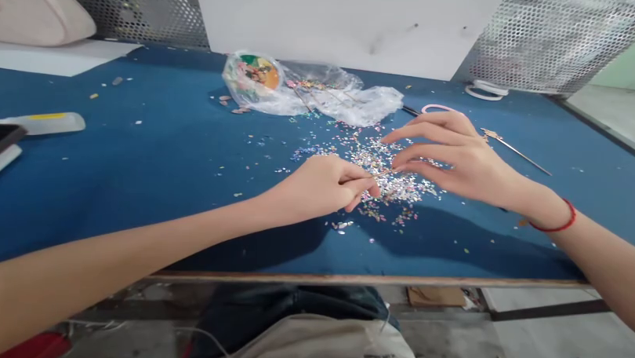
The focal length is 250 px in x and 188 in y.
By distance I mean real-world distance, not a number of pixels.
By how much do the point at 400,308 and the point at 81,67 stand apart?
4.185ft

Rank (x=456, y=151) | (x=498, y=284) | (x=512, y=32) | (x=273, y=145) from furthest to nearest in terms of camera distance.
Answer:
1. (x=512, y=32)
2. (x=273, y=145)
3. (x=498, y=284)
4. (x=456, y=151)

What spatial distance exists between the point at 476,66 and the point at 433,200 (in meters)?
0.57

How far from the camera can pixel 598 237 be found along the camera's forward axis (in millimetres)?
208

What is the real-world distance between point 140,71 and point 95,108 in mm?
165

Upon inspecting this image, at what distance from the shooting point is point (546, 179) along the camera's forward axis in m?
0.35

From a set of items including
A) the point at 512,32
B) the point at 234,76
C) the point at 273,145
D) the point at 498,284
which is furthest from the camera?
the point at 512,32

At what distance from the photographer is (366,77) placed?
1.863ft

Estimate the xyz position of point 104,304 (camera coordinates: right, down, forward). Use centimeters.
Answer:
(-70.9, 54.1, 101.9)

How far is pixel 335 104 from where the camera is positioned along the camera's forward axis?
1.432 feet

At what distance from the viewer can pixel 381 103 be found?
40.5 cm

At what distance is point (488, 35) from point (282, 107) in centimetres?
53.1

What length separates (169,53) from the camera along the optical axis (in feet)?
1.80

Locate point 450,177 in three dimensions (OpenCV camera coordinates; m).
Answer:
(0.125, -0.002, 0.226)

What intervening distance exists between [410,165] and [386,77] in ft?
1.54

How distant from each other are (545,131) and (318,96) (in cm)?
48.2

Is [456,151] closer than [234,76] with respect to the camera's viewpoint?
Yes

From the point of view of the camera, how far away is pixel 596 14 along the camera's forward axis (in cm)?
42.5

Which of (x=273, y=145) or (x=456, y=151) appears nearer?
(x=456, y=151)

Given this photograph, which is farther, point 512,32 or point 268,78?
point 512,32

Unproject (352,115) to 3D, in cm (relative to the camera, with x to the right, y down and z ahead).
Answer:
(6.0, -14.4, 40.6)

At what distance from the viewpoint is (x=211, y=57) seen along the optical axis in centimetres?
55.4

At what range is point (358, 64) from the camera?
0.57 meters
